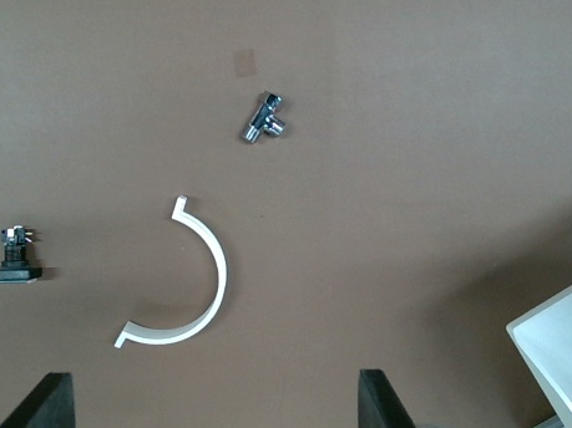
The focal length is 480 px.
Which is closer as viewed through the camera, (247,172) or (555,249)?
(247,172)

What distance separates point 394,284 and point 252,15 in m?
0.349

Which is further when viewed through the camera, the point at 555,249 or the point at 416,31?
the point at 555,249

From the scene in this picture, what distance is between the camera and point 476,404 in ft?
2.022

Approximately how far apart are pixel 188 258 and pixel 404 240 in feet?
0.830

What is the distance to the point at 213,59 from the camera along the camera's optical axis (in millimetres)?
529

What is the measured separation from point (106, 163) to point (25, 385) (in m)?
0.296

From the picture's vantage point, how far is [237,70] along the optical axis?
1.748ft

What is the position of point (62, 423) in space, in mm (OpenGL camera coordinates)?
(-66, -63, -140)

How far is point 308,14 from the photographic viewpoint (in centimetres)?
52.8

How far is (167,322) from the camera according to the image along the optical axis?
22.63 inches

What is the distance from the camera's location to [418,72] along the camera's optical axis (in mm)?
546

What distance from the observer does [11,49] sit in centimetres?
51.3

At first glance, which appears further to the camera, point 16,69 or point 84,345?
point 84,345

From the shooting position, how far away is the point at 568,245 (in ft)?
1.937

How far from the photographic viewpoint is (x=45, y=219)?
1.790 ft

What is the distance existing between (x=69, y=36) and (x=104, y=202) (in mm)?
190

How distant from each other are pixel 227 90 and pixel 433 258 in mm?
308

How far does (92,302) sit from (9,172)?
182 mm

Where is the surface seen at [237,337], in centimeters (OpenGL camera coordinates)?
(-5.9, -14.9, -58.3)

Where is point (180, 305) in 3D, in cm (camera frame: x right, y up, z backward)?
(-12.7, -10.9, -57.2)
